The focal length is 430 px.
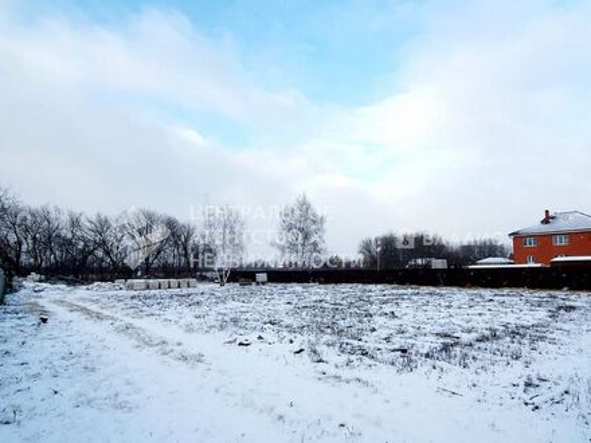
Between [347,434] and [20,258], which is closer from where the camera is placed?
[347,434]

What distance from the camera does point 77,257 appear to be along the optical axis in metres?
71.6

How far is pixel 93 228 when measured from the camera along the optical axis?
2975 inches

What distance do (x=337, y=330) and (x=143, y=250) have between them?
224 ft

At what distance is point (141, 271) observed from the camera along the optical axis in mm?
68893

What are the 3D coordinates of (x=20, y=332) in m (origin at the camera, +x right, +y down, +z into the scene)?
(-7.62, 3.08, 12.28)

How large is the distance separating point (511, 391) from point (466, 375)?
0.89 metres

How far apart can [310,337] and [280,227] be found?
48.0 meters

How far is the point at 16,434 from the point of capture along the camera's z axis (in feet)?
16.1

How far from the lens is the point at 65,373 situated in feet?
24.7

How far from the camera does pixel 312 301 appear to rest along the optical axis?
21.5 meters

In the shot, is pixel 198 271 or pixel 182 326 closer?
pixel 182 326

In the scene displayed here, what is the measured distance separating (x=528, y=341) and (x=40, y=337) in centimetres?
1189

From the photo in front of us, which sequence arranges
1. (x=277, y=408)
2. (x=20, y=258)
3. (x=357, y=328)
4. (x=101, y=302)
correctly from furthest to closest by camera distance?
(x=20, y=258) > (x=101, y=302) > (x=357, y=328) > (x=277, y=408)

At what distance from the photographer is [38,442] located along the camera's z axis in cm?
470

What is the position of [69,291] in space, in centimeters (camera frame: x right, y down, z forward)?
(-1811, 566, 3530)

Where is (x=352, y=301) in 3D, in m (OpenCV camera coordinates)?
(2.79, 3.90, 21.07)

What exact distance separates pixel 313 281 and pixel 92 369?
3694cm

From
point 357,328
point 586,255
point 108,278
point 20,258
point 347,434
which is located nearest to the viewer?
point 347,434

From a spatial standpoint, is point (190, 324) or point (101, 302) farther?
point (101, 302)

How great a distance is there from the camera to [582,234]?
41.1 meters

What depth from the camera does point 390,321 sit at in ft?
43.2

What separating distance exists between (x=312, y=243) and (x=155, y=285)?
24881mm
